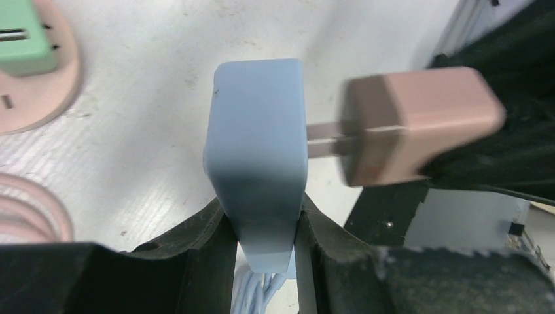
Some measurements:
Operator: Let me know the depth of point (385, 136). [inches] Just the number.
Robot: 3.4
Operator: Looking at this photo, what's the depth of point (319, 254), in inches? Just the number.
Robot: 2.7
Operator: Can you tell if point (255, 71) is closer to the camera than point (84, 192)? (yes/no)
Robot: Yes
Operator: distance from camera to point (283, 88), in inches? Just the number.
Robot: 3.2
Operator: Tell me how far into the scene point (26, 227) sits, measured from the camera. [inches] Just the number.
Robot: 7.5
